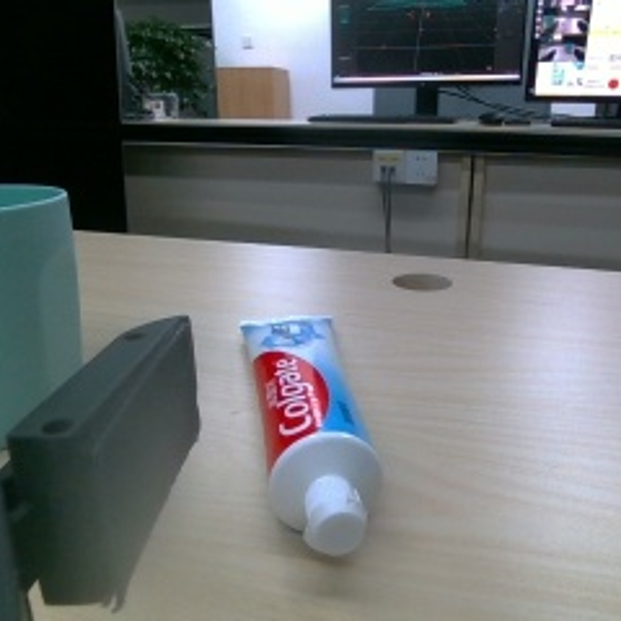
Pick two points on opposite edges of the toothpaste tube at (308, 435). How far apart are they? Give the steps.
Physical span ≈ 3.3 cm
Endpoints: (268, 442), (363, 427)
Span in pixels = √((363 - 268)² + (442 - 427)²) = 96 px
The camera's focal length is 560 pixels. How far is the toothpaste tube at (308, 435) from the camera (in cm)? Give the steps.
Depth = focal length · physical span / span in pixels = 560 · 3.3 / 96 = 19.2 cm
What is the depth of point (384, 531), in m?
0.191
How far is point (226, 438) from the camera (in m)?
0.245
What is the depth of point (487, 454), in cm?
23.6
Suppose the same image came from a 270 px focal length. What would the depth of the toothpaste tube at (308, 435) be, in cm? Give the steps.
Depth = focal length · physical span / span in pixels = 270 · 3.3 / 96 = 9.3 cm
